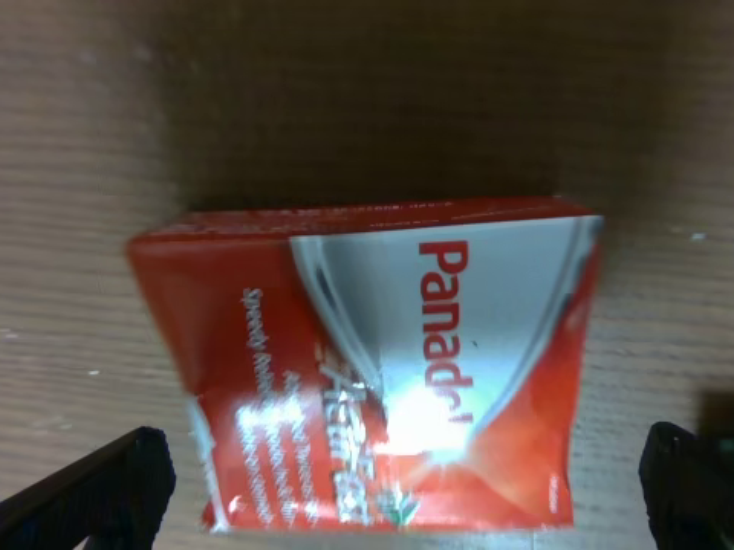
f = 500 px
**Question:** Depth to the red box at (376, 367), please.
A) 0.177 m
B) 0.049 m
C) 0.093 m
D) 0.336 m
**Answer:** C

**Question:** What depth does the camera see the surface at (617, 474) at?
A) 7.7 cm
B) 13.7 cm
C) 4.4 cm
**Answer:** B

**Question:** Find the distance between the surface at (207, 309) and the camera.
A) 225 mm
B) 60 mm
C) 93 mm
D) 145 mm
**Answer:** C

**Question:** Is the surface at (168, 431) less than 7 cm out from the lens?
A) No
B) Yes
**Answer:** A

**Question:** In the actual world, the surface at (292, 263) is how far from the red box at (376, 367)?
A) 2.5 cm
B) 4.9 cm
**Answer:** A

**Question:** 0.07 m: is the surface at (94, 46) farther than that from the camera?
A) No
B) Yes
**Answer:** B

